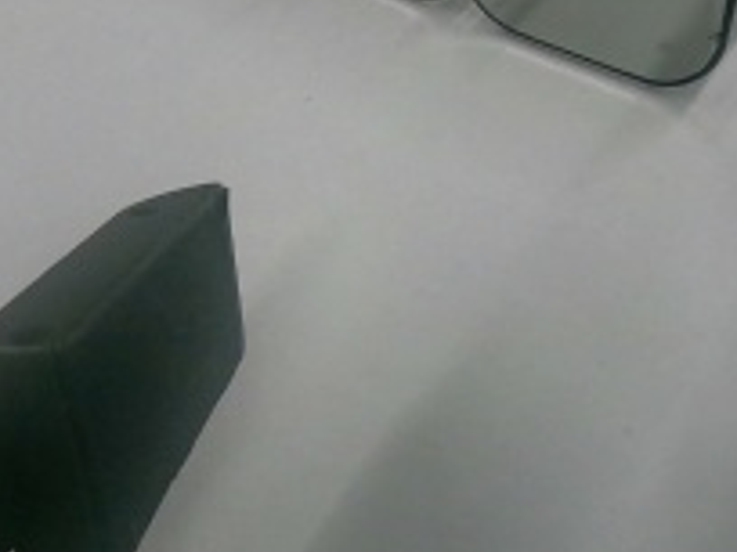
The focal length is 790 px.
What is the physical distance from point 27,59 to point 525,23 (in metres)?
0.118

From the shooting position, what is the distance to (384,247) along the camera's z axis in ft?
0.474

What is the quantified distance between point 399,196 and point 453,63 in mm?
39

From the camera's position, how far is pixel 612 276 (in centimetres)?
13.1

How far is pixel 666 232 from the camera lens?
0.438 ft

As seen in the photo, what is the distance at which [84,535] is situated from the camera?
2.80 inches

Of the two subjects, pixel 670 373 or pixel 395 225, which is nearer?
pixel 670 373

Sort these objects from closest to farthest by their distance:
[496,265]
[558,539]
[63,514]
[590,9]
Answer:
[63,514] → [558,539] → [496,265] → [590,9]

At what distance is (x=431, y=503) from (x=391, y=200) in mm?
59

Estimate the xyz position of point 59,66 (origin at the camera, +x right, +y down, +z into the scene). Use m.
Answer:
(-0.071, -0.049, 0.194)

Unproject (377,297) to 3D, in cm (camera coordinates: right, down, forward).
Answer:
(0.2, 0.4, 13.8)

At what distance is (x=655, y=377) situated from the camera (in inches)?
4.67

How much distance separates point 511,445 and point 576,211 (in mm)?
47

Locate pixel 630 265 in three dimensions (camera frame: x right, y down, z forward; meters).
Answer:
(0.046, -0.002, 0.131)

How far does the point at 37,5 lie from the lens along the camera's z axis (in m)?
0.211

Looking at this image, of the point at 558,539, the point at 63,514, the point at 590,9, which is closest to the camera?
the point at 63,514

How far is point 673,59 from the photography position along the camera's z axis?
0.496 feet

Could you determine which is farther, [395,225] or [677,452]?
[395,225]

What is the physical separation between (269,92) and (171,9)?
4.4cm

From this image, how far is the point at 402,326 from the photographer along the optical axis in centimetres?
13.4

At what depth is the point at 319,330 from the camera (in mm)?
137

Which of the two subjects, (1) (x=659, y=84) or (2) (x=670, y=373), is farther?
(1) (x=659, y=84)

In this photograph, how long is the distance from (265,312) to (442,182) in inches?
1.62
